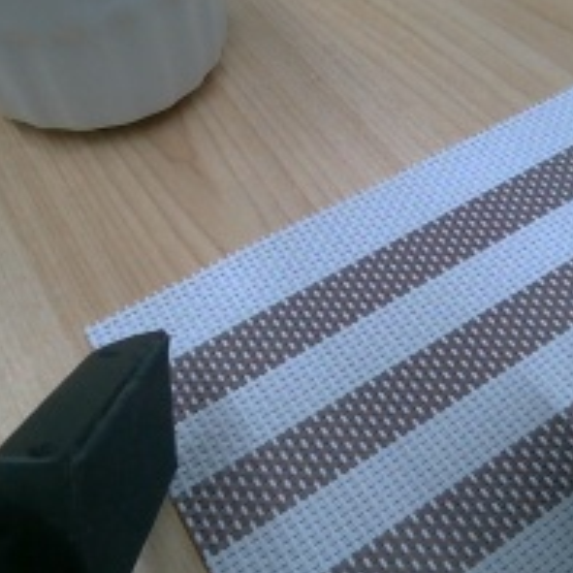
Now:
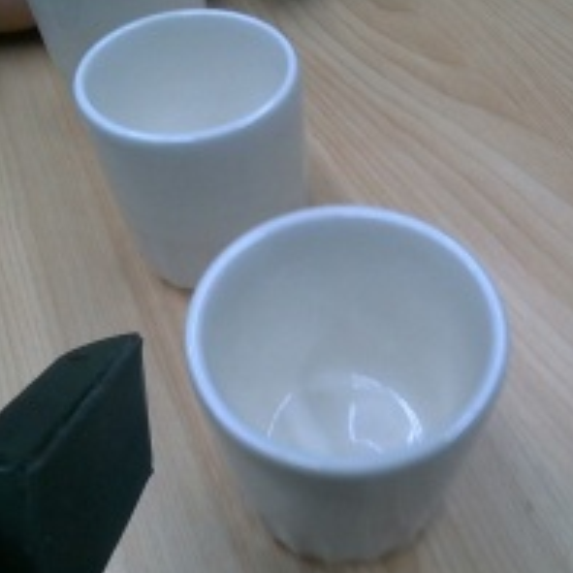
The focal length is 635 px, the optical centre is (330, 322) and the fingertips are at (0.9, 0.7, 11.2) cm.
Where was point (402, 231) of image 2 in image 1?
out of view
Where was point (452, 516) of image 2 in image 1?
[229, 94]
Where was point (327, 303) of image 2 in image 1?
out of view
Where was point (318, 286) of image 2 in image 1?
out of view
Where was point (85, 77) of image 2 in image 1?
out of view
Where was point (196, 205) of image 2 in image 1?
out of view
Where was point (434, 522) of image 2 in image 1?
[206, 94]
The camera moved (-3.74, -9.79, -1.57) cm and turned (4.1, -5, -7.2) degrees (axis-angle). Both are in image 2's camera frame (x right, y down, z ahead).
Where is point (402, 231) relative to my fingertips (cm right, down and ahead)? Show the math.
In image 1: out of view, so can't triangulate
Estimated depth ≈ 14.9 cm
Right of the camera = (x - centre x) · depth / focal length = (402 - 330) · 14.9 / 635 = 1.7 cm
Down from the camera = (y - centre y) · depth / focal length = (231 - 322) · 14.9 / 635 = -2.1 cm
Offset = (right, down, depth) - fingertips = (1.7, -2.1, 14.9) - (0.9, 0.7, 11.2) = (0.8, -2.8, 3.7) cm
If I closed now, would that point be between the fingertips? no
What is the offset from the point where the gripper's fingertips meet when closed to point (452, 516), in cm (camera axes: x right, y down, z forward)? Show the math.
In image 1: (229, 94)
Lens distortion: small
With the camera's turn undone = (229, 94) rotated by (-4.1, 5, 7.2) degrees = (312, 139)
Shift in y = 139 - 516 = -377 px
Pixels from centre = 139 - 322 = -183 px
Depth = (focal length · move down - pixels from centre · move ahead) / shift = (635 · (-9.79) - (-183) · (-1.57)) / (-377) = (-6216.65 - 287.31) / (-377) = -6503.96 / (-377) = 17.3 cm
Right of the camera = (x - centre x) · depth / focal length = (452 - 330) · 17.3 / 635 = 3.3 cm
Down from the camera = (y - centre y) · depth / focal length = (516 - 322) · 17.3 / 635 = 5.3 cm
Offset = (right, down, depth) - fingertips = (3.3, 5.3, 17.3) - (0.9, 0.7, 11.2) = (2.4, 4.6, 6.1) cm
If I closed now, would that point be between the fingertips? no
